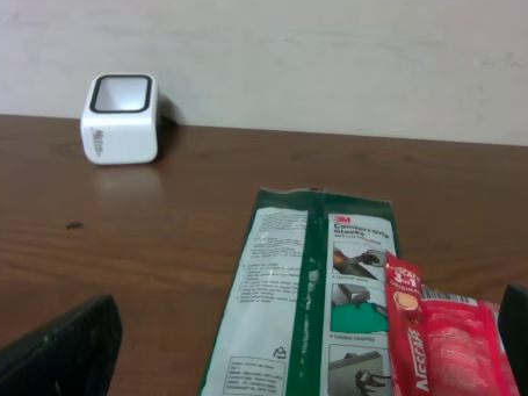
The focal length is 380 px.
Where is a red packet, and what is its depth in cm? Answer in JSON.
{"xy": [407, 357], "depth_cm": 23.1}
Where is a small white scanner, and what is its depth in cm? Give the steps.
Location: (118, 116)
Opposite edges: (81, 119), (158, 119)
Size in the image = 158 - 81 = 77 px
True size ≈ 8.9 cm
Depth = focal length × true size / size in the image = 380 × 8.9 / 77 = 43.9 cm
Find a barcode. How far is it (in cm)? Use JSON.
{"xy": [431, 295], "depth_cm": 28.1}
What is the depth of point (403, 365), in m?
0.228
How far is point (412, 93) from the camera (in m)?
0.582
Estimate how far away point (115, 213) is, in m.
0.404
